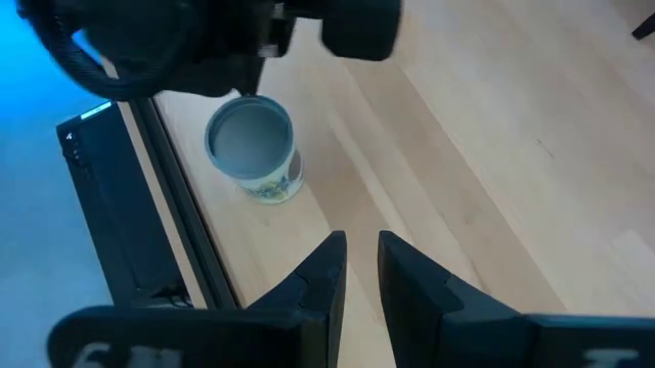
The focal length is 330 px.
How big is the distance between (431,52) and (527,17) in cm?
11.6

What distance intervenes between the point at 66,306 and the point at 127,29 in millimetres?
1405

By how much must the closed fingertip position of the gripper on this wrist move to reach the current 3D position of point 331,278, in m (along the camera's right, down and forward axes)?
(-0.010, 0.000, -0.039)

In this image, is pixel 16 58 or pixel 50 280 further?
pixel 16 58

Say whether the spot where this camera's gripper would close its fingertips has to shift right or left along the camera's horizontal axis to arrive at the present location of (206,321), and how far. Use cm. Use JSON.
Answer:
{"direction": "left", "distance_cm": 2.3}

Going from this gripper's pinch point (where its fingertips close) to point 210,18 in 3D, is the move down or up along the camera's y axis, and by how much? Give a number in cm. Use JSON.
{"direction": "up", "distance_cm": 8.1}

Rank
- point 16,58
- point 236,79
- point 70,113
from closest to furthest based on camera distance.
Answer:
point 236,79 → point 70,113 → point 16,58

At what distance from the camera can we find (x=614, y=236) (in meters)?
0.29

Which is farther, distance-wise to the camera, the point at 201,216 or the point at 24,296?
the point at 24,296

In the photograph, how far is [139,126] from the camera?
1.063 feet

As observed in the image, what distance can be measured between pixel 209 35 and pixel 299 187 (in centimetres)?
19.6

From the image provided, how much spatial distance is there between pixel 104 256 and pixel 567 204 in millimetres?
782

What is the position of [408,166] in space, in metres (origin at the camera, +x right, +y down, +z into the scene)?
(0.075, -0.021, 0.315)

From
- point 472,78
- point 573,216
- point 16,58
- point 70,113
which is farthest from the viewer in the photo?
point 16,58

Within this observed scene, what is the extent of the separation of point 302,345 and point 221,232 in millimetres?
286

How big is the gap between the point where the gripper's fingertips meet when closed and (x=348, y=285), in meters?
0.19

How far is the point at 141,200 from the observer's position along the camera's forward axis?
2.295 ft

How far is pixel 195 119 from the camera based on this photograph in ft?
1.12

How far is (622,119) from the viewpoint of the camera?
31.8cm

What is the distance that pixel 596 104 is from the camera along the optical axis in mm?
324

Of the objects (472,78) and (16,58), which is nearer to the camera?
(472,78)

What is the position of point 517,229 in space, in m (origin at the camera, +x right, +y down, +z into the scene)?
(0.167, 0.037, 0.293)

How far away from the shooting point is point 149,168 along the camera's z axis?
1.024 feet

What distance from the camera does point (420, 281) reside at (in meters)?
0.07

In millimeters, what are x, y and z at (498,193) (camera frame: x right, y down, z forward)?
(155, 6, 303)

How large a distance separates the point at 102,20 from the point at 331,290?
0.13 m

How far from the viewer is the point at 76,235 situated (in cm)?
121.0
